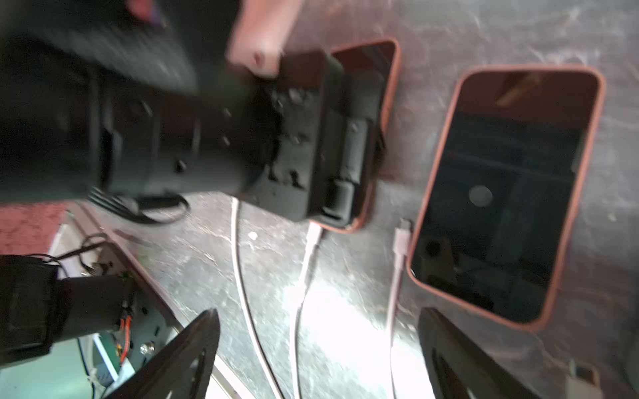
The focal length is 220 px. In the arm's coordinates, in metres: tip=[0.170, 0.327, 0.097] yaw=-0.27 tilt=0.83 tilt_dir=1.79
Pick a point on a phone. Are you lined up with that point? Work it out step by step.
Phone: at (491, 236)
Spot straight below the gripper: (369, 293)
Offset right in the image ≈ 0.080 m
Offset up in the image ≈ 0.038 m
Image right, in the arm's axes = (cos(yaw), sin(yaw)) = (cos(-0.27), sin(-0.27)) = (0.964, -0.267)
Image up, in the arm's axes = (-sin(yaw), cos(yaw)) = (0.267, 0.964)
Move = offset right × image right + offset up × image up = 0.080 × (0.964, -0.267) + 0.038 × (0.267, 0.964) = (0.087, 0.015) m
Goal = tip + move = (0.170, 0.327) + (0.087, 0.015) = (0.257, 0.342) m
Length of the move = √(0.087² + 0.015²) = 0.088 m
Lined up (within 0.02 m)? 0.088 ≥ 0.02, so no
